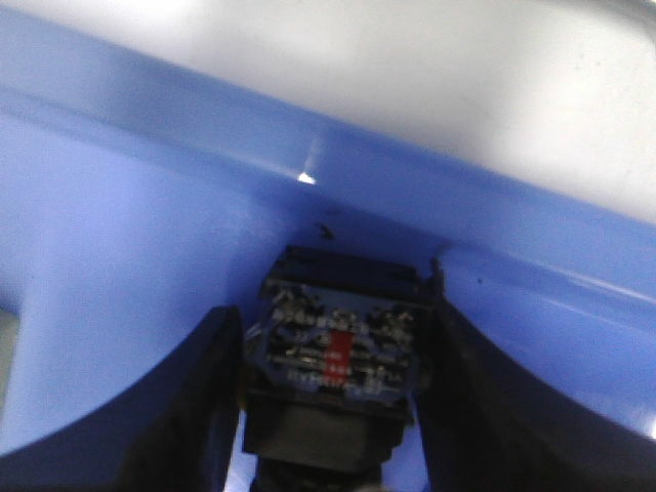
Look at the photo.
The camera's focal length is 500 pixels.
| sensor-to-point at (x=339, y=261) distance (millimetres) | 117 |
| nearest to cam (the point at (x=548, y=406)|the button at (x=336, y=361)) | point at (x=548, y=406) |
| the point at (x=592, y=274) range from camera (millimetres) | 107 |
| range the point at (x=535, y=321) to the point at (x=548, y=406) (millimetres) | 54 |
| viewer distance to the point at (x=229, y=298) (millimetres) | 130 |
| the point at (x=375, y=260) z-depth (millimetres) | 122 |
| the button at (x=336, y=361) to the point at (x=229, y=298) dist (millimetres) | 40 |
